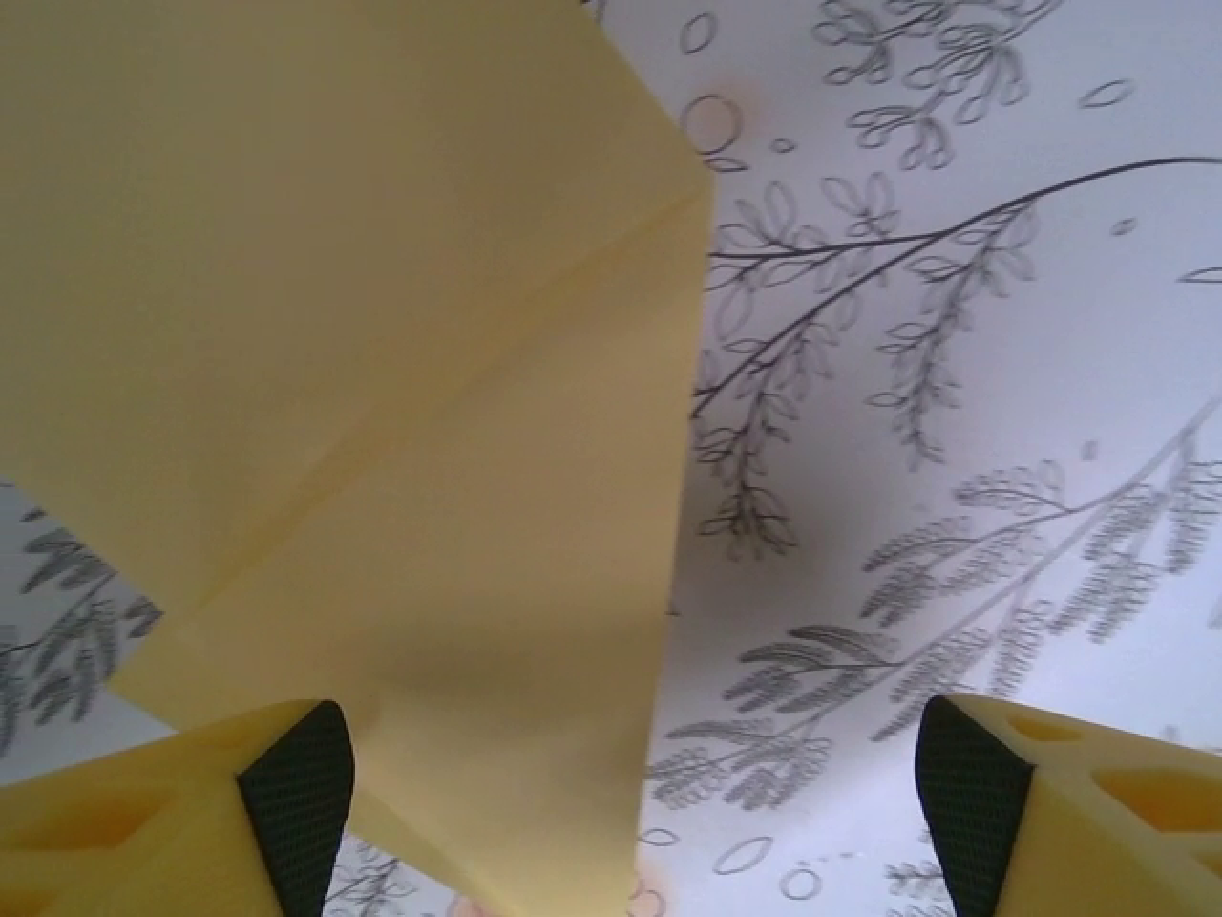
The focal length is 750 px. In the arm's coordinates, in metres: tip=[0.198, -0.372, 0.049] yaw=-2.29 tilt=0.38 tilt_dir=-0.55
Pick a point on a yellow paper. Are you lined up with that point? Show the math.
Yellow paper: pixel (350, 266)
Spot straight below the gripper: (643, 645)
Error right in the image ≈ -0.049 m
Error up in the image ≈ 0.065 m
Image right, in the arm's axes = (cos(yaw), sin(yaw)) = (cos(-2.29), sin(-2.29)) = (-0.659, -0.752)
Image up, in the arm's axes = (-sin(yaw), cos(yaw)) = (0.752, -0.659)
Move = error right × image right + error up × image up = -0.049 × (-0.659, -0.752) + 0.065 × (0.752, -0.659) = (0.081, -0.006) m
Target = tip + move = (0.198, -0.372) + (0.081, -0.006) = (0.279, -0.378) m
Distance to move = √(0.081² + (-0.006)²) = 0.081 m
Lined up (within 0.02 m)? 0.081 ≥ 0.02, so no
